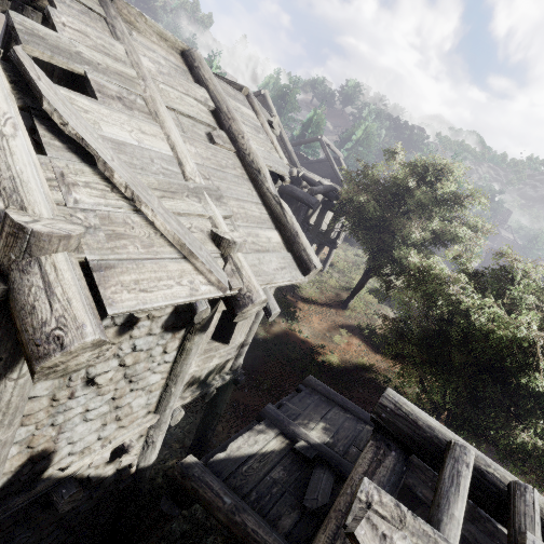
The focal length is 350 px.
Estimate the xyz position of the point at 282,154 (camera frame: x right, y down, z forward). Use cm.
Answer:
(33, -339, 988)

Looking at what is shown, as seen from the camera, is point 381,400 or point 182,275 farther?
point 182,275

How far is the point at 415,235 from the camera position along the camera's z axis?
1473 centimetres

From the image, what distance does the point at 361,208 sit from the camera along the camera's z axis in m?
15.6

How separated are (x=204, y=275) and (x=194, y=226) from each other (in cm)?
81

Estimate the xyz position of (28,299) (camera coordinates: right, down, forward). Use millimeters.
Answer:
(-1904, 211, 2855)

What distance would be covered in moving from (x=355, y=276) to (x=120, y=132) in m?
21.0

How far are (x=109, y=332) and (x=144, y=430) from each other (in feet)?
8.21

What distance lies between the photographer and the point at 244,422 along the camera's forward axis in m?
11.5

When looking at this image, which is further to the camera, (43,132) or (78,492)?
(78,492)

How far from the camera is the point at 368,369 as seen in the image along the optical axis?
50.8ft

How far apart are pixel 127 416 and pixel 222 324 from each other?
240 centimetres

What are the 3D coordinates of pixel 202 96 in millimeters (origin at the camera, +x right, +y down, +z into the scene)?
(-1468, -3780, 7432)

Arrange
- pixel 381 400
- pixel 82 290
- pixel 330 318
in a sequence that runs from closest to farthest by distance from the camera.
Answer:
pixel 82 290
pixel 381 400
pixel 330 318

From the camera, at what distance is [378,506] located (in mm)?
2632

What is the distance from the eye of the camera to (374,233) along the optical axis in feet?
51.8

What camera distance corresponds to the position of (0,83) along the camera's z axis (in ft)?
12.0

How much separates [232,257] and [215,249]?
0.27 meters

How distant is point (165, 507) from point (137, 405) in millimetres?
1934

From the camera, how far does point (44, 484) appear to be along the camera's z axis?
4463 millimetres

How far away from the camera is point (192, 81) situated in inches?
306

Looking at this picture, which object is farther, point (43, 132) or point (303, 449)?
point (303, 449)

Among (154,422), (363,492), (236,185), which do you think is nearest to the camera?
(363,492)
